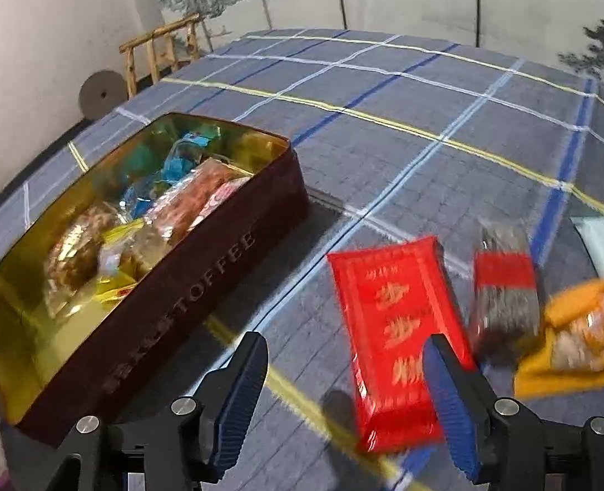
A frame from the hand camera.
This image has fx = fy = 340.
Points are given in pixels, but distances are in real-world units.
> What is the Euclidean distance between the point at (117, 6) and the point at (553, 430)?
around 3.428 m
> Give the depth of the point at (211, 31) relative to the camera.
around 1.619 m
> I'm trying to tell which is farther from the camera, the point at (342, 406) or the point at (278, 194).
the point at (278, 194)
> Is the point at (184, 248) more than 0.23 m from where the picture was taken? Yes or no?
no
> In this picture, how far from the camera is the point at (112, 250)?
around 0.216 m
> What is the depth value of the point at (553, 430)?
around 0.057 m
